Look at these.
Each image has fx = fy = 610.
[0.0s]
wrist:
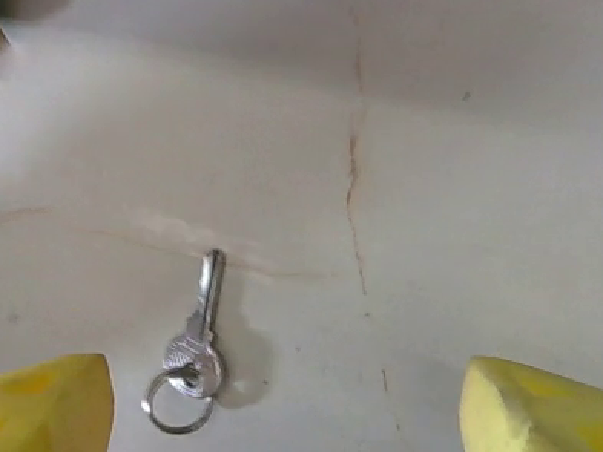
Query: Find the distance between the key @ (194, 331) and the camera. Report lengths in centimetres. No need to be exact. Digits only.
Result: 14
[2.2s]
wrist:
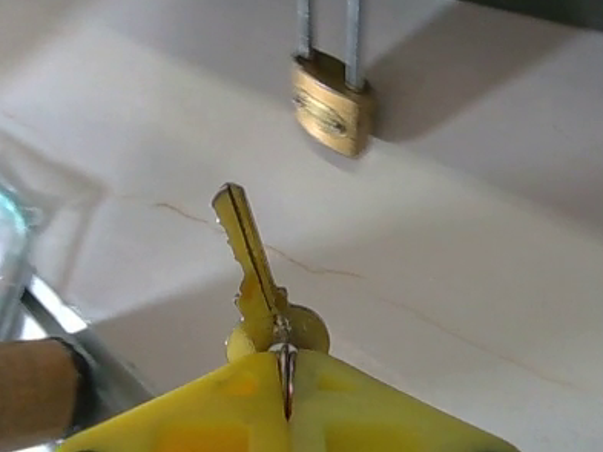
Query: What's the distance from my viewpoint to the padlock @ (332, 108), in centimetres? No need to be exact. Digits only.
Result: 19
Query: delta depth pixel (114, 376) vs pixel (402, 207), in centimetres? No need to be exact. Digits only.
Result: 6
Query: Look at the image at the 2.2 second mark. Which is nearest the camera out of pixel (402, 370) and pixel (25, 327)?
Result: pixel (402, 370)
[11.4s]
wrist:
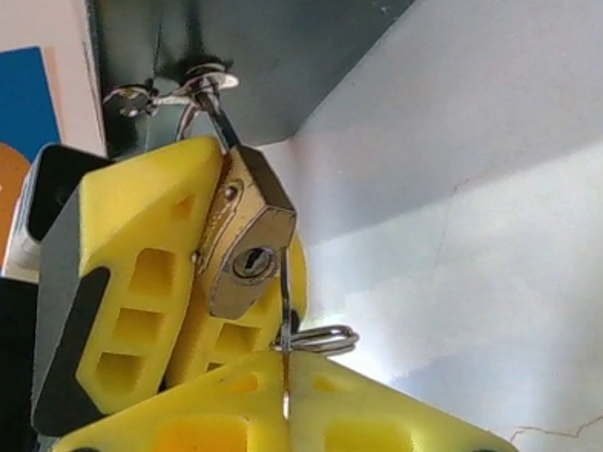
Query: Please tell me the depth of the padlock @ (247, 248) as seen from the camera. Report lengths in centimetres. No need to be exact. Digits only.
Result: 12
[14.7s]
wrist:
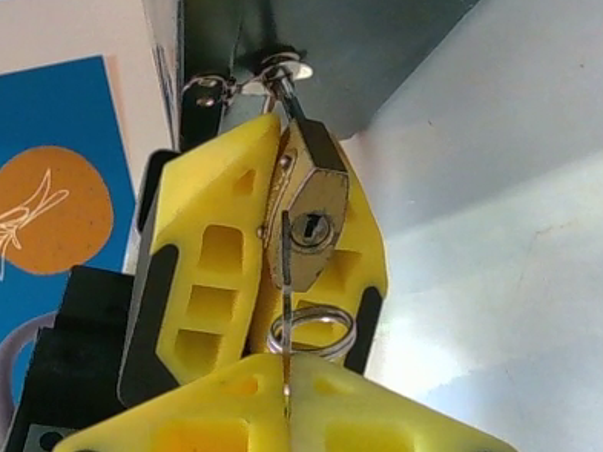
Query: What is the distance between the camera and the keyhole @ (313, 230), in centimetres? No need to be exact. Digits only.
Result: 12
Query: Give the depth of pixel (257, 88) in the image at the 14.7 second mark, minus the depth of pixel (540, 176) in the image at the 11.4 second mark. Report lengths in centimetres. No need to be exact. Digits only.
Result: 4
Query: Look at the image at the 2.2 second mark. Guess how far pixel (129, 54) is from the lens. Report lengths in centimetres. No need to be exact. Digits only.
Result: 26
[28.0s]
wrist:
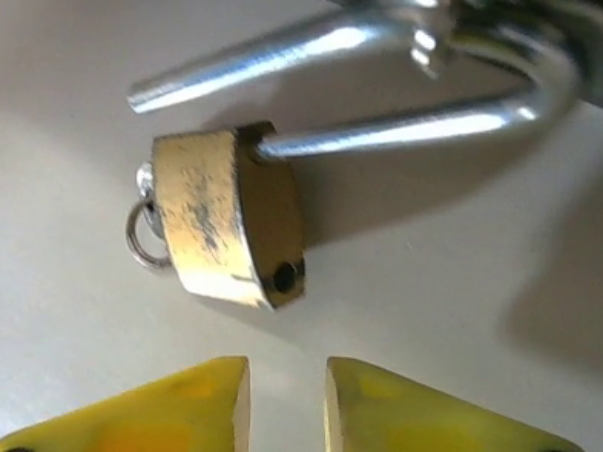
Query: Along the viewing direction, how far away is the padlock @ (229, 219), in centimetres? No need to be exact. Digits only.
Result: 9
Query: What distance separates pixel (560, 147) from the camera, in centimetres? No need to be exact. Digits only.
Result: 9
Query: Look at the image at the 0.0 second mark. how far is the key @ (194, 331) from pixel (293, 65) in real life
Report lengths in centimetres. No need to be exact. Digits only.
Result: 6
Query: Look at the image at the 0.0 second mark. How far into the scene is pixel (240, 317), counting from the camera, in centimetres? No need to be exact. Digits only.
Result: 13
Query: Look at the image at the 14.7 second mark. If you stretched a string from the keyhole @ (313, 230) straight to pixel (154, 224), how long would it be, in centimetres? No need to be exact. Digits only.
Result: 4
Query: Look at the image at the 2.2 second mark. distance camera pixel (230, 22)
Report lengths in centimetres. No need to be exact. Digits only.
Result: 23
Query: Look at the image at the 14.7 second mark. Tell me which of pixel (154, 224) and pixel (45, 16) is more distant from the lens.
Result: pixel (45, 16)
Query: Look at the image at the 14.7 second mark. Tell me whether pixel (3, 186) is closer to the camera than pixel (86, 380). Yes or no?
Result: no
